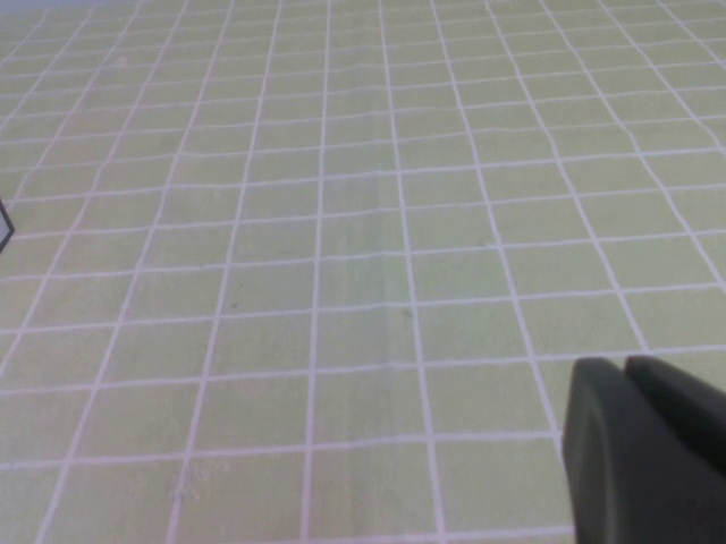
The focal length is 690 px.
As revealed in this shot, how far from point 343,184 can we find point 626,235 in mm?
165

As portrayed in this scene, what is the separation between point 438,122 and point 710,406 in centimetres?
39.9

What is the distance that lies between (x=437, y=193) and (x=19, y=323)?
0.24 m

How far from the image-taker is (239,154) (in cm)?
45.7

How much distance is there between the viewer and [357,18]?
0.63 m

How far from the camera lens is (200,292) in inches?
13.95

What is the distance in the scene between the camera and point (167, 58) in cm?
59.0

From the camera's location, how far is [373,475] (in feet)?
0.88

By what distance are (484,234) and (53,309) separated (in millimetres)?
230

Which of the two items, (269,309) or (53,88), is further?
(53,88)

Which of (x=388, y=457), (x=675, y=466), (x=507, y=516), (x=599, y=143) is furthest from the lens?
(x=599, y=143)

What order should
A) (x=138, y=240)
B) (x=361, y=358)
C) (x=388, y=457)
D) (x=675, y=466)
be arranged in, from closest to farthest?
(x=675, y=466) → (x=388, y=457) → (x=361, y=358) → (x=138, y=240)

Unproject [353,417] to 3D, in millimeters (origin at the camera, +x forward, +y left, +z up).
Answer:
(290, 3, -55)

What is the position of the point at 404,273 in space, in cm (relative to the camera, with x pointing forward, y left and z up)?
(35.7, -2.3, 0.7)

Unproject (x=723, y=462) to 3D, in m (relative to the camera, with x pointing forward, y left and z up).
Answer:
(0.085, -0.045, -0.022)

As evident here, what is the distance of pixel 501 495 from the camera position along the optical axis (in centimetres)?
25.9

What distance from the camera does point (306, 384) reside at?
11.98 inches

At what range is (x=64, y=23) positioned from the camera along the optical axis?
679 mm

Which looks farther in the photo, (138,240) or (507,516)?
(138,240)

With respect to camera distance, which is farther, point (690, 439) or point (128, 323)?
point (128, 323)

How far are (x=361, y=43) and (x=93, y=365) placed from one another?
382 mm

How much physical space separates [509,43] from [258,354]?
1.244 ft

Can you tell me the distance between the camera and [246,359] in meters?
0.32
